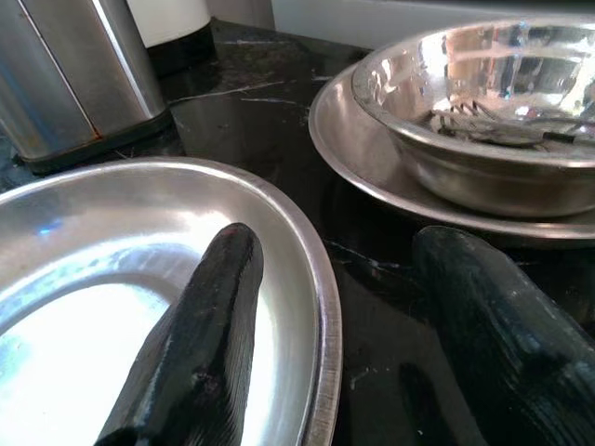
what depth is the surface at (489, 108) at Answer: 19.6 centimeters
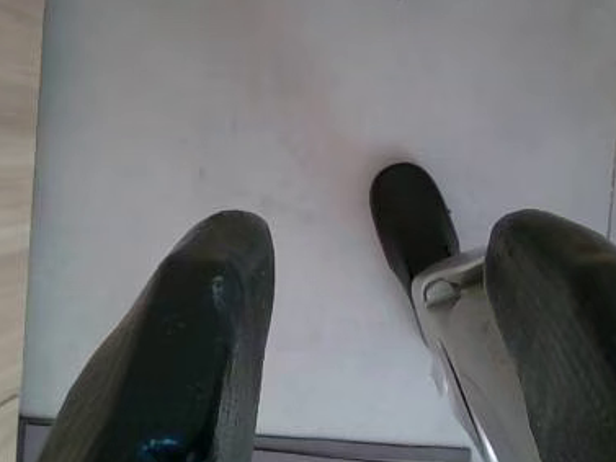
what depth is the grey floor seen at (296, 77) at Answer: 66.0 centimeters
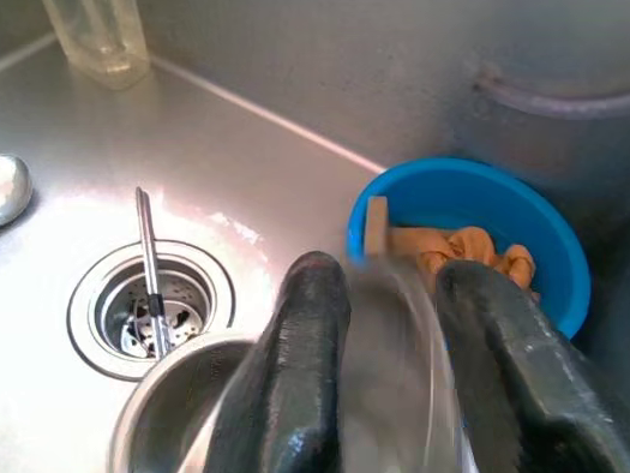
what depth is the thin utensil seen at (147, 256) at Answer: 37.2 centimeters
